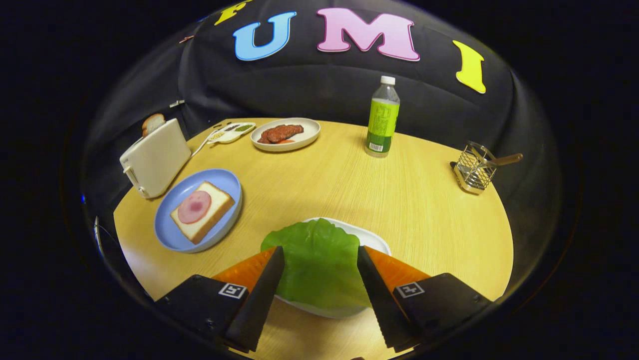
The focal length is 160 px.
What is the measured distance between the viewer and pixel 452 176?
344mm

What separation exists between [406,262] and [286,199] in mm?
220

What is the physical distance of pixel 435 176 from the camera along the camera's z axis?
0.338 metres

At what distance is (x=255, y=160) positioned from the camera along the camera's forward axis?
0.363 meters

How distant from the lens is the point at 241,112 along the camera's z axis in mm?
657

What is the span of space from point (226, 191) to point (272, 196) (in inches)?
3.73

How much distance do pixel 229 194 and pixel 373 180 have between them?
0.912 feet

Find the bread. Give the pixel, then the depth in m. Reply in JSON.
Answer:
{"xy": [214, 212], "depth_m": 0.213}

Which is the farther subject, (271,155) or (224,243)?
(271,155)

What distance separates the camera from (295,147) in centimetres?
38.6

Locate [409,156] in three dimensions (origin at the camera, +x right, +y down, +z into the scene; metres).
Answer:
(0.234, -0.094, 0.399)

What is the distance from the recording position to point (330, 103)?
53.7 centimetres

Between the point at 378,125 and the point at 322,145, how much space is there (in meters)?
0.164

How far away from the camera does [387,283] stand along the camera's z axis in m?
0.081

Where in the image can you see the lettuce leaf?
[317,263]

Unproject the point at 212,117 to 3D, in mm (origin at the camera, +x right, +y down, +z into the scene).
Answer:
(-652, -463, 714)

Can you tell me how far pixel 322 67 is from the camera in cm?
42.8

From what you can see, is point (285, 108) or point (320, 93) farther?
point (285, 108)
